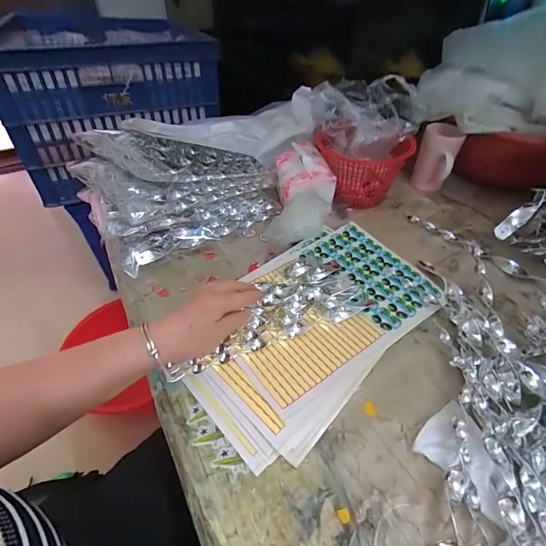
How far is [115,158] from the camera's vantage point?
1.695 ft

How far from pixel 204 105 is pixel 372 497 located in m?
1.144

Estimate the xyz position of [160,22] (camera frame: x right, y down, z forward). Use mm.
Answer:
(-549, -1227, 1621)

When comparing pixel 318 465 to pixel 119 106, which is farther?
pixel 119 106

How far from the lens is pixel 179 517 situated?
440 mm

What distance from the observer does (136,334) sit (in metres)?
0.332

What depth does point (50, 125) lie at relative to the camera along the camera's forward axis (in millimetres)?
910

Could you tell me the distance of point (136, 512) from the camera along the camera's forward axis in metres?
0.433

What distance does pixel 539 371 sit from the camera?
387 mm

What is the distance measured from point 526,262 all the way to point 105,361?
684mm

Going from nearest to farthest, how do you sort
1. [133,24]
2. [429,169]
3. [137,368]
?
[137,368], [429,169], [133,24]

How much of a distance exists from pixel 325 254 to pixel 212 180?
0.246m

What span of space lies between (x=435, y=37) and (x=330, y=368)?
1378 mm

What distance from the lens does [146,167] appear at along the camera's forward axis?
0.503 m

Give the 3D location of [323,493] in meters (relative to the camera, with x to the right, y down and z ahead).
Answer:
(0.052, 0.223, 0.336)

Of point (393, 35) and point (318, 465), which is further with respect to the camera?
point (393, 35)

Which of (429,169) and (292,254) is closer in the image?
(292,254)

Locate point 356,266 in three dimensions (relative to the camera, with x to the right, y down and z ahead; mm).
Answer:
(140, -11, 559)

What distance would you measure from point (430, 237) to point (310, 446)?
0.459m

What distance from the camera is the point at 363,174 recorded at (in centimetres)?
63.6

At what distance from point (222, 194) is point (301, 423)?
423 mm

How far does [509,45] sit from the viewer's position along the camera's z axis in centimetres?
73.5

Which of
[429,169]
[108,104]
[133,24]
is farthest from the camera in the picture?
[133,24]
